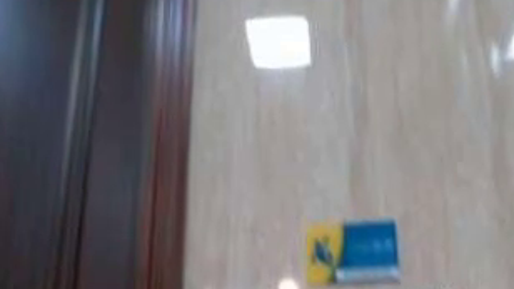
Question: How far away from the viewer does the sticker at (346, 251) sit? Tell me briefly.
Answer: It's roughly 691 mm from the lens.

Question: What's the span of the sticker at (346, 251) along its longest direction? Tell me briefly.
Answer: I make the sticker at (346, 251) about 112 mm.

